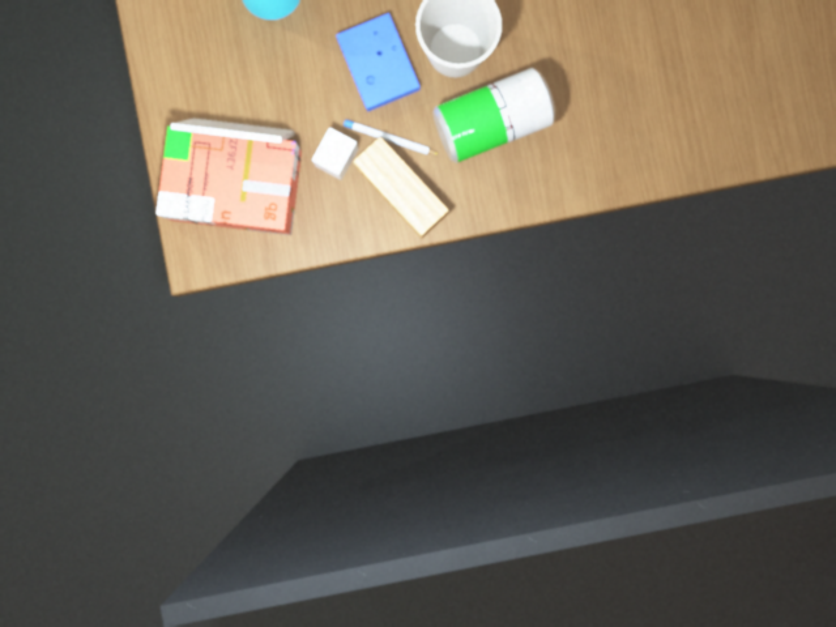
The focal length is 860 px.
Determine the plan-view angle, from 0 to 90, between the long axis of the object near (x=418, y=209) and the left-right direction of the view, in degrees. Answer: 47 degrees
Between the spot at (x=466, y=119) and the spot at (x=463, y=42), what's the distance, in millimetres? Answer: 121 mm
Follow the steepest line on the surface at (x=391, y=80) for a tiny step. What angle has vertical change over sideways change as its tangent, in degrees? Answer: 0 degrees
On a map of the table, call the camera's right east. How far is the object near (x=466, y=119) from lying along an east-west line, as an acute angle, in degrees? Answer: 22 degrees
